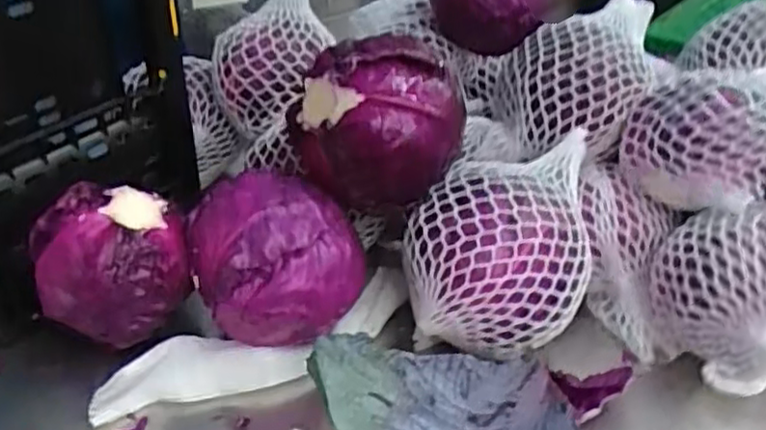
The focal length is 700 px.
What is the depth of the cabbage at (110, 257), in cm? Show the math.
Edges: (117, 186), (117, 349)
True span ~ 12.1 cm
Span in the image = 349 - 186 = 163 px
Distance from the camera = focal length * true span / span in the image = 700 * 12.1 / 163 = 52.0 cm
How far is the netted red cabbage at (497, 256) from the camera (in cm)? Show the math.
Edges: (584, 130), (420, 349)
True span ~ 20.3 cm
Span in the image = sqrt((584 - 420)**2 + (349 - 130)**2) = 274 px
Distance from the camera = focal length * true span / span in the image = 700 * 20.3 / 274 = 51.9 cm
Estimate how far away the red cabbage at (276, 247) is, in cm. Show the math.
Edges: (189, 258), (366, 259)
True span ~ 13.1 cm
Span in the image = sqrt((366 - 189)**2 + (259 - 258)**2) = 177 px
Distance from the camera = focal length * true span / span in the image = 700 * 13.1 / 177 = 51.8 cm
